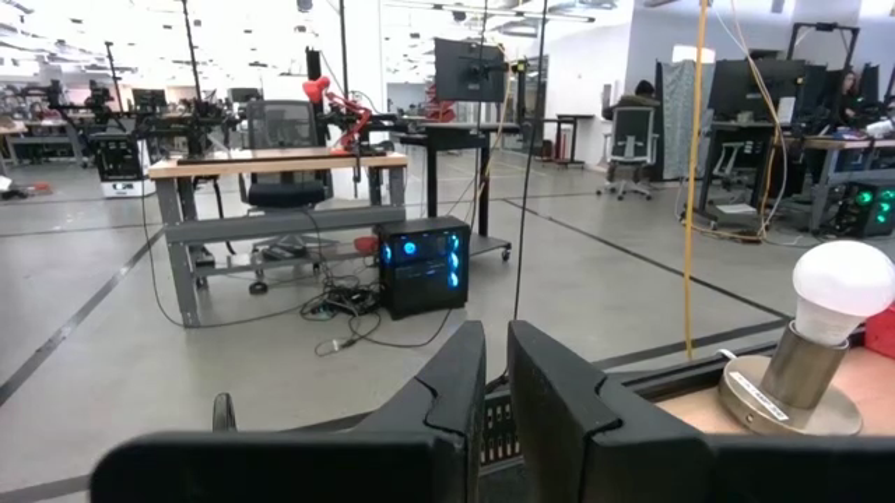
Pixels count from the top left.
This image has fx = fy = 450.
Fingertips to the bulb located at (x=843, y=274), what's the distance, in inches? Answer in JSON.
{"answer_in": 13.1}
